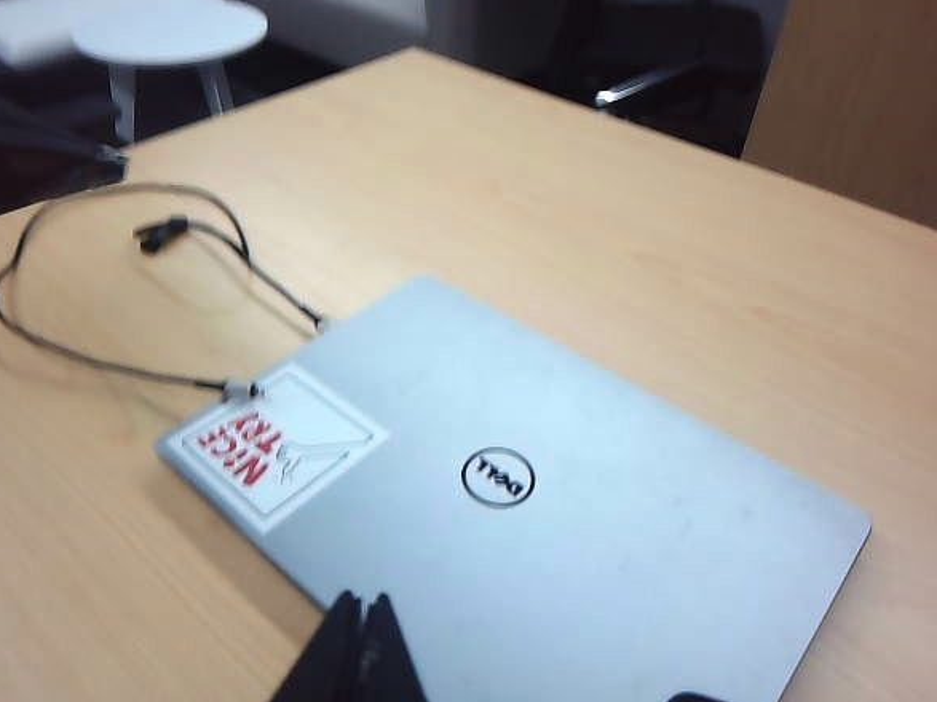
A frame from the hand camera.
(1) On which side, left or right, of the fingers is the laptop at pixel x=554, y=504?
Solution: right
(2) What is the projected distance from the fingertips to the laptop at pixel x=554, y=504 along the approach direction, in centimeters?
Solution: 22.1 cm
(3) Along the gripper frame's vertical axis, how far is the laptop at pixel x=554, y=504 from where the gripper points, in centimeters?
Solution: down 19.2 cm
